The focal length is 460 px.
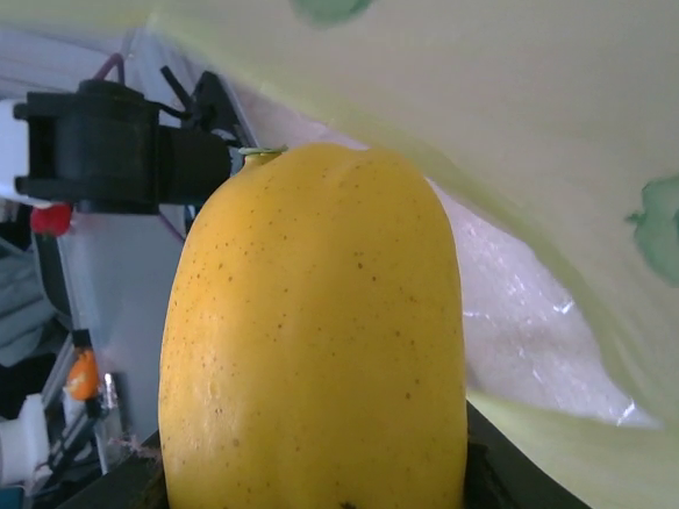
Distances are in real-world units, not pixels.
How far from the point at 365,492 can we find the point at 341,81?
11.08 inches

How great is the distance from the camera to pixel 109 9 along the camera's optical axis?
544mm

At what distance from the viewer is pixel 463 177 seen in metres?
0.240

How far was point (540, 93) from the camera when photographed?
210 mm

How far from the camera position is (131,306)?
58.9cm

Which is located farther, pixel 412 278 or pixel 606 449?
pixel 606 449

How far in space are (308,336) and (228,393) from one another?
1.4cm

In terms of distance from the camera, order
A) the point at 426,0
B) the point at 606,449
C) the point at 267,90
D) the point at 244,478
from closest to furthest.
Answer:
the point at 244,478 < the point at 606,449 < the point at 426,0 < the point at 267,90

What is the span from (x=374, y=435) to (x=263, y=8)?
0.379 m

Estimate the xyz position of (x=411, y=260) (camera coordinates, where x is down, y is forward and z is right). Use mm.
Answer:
(1, 70, 11)

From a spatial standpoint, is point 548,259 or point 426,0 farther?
point 426,0

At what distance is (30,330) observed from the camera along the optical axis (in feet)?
3.179

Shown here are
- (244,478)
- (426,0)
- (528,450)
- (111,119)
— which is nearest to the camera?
(244,478)

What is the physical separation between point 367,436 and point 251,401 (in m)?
0.016

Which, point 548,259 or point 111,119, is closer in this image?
point 548,259

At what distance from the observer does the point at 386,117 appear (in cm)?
27.5

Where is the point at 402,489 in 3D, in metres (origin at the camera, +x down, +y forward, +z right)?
(0.032, 0.063, 0.009)

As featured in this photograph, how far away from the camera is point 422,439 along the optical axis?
6.5 cm

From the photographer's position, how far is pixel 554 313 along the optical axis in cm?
20.9

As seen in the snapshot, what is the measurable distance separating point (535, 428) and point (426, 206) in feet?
0.599

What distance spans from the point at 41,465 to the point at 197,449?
3.177ft

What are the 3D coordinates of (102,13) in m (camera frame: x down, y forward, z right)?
(-0.295, 0.544, -0.290)

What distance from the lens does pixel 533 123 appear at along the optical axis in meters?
0.213
